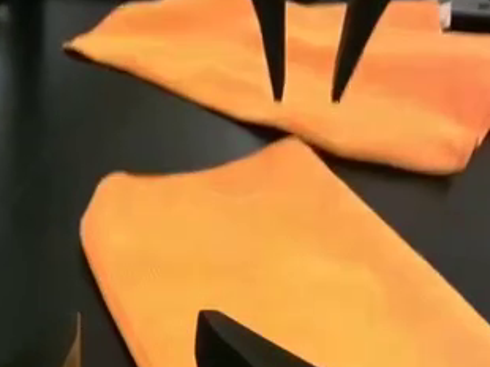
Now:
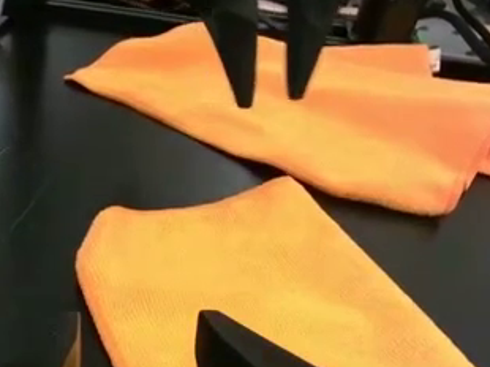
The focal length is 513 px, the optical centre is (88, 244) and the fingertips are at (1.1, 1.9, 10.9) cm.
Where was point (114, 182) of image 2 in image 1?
[117, 148]
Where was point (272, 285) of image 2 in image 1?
[282, 250]
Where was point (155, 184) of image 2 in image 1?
[159, 148]
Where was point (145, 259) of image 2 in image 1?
[151, 226]
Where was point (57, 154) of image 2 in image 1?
[58, 123]
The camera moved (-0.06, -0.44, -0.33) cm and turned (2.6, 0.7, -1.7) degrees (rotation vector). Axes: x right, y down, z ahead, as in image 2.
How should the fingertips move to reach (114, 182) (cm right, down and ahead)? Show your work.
Same point in image 1: (117, 148)
Lens distortion: small
With the camera's turn undone = (117, 148) rotated by (-2.6, -0.7, 1.7) degrees = (113, 173)
Parallax in y = 173 - 182 = -9 px, too small to triangulate
Estimated depth ≈ 33.4 cm
Right of the camera = (x - centre x) × depth / focal length = (114 - 88) × 33.4 / 513 = 1.7 cm
Down from the camera = (y - centre y) × depth / focal length = (182 - 244) × 33.4 / 513 = -4.0 cm
From the fingertips = (right, down, depth) - fingertips = (1.7, -4.0, 33.4) - (1.1, 1.9, 10.9) = (0.6, -5.9, 22.5) cm
Is that point where the fingertips would close? no
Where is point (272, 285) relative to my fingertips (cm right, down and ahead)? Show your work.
Same point in image 1: (282, 250)
Lens distortion: small
With the camera's turn undone = (282, 250) rotated by (-2.6, -0.7, 1.7) degrees = (275, 279)
Parallax in y = 279 - 285 = -6 px, too small to triangulate
Estimated depth ≈ 26.8 cm
Right of the camera = (x - centre x) × depth / focal length = (272 - 88) × 26.8 / 513 = 9.6 cm
Down from the camera = (y - centre y) × depth / focal length = (285 - 244) × 26.8 / 513 = 2.1 cm
From the fingertips = (right, down, depth) - fingertips = (9.6, 2.1, 26.8) - (1.1, 1.9, 10.9) = (8.5, 0.2, 15.9) cm
Is that point where the fingertips would close? no
